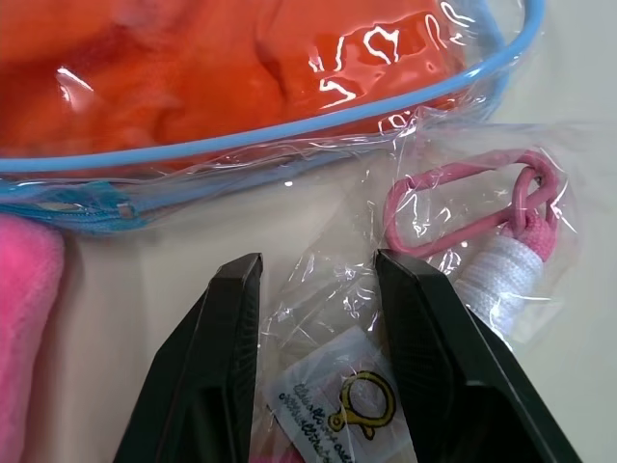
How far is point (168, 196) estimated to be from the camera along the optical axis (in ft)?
0.346

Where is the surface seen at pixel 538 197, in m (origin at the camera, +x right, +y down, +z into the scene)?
(0.059, -0.009, 0.095)

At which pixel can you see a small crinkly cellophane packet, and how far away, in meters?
[453, 240], 0.097 meters

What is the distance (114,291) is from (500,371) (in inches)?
3.90

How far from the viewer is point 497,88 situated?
114mm

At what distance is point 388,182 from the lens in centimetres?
10.8

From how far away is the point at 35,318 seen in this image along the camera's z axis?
0.095 m

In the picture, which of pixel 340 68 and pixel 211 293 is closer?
pixel 211 293

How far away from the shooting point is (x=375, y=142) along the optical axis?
0.109 meters

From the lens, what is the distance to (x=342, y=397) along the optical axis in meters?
0.085

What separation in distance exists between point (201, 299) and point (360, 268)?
0.046 m

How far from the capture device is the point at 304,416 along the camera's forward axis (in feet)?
0.281

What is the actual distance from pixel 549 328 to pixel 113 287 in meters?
0.122

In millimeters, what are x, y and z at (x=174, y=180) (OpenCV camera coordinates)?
(-35, -14, 102)

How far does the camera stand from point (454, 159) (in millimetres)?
106

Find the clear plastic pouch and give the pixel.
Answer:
[289, 145]
